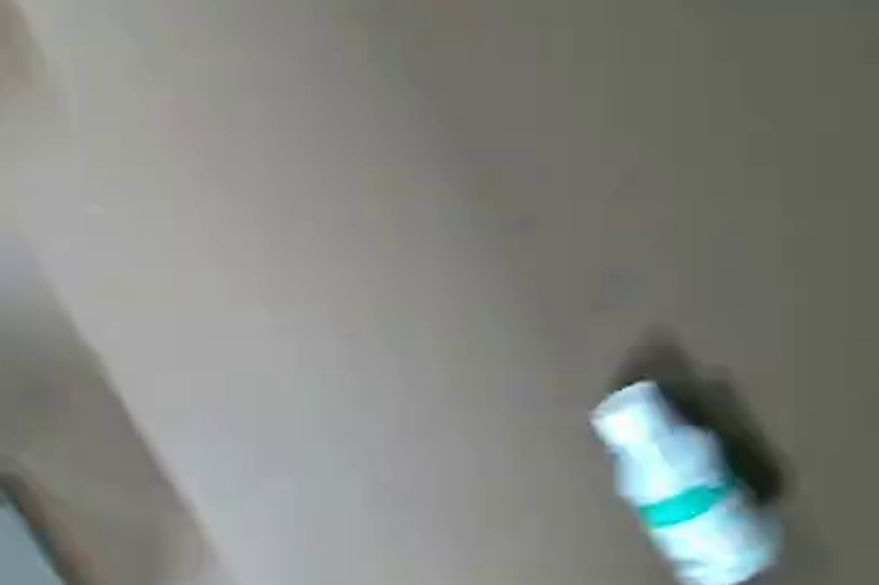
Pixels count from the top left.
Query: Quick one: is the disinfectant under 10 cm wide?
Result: Yes
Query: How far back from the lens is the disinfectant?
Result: 38.3 cm
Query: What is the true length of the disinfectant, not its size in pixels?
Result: 10.7 cm
